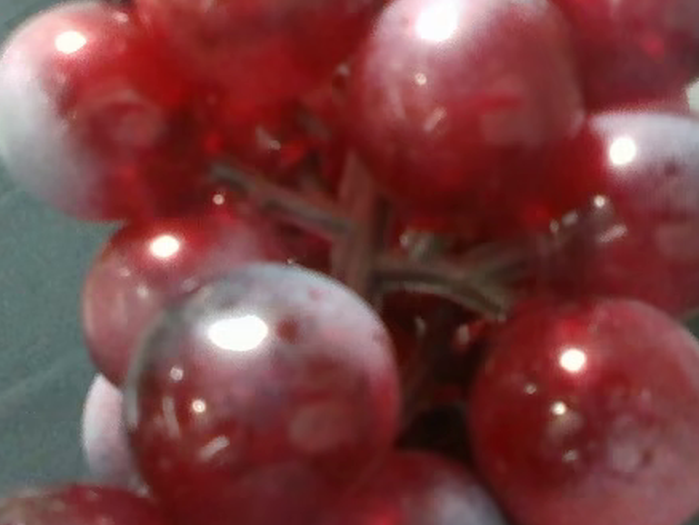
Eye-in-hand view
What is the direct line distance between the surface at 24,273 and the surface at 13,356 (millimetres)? Around 52 millimetres.
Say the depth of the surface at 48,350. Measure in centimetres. Around 43 centimetres.
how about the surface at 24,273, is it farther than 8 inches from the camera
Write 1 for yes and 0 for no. 1
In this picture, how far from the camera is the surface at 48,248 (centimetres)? Around 48 centimetres.
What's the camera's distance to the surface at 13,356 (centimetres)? Around 43 centimetres.
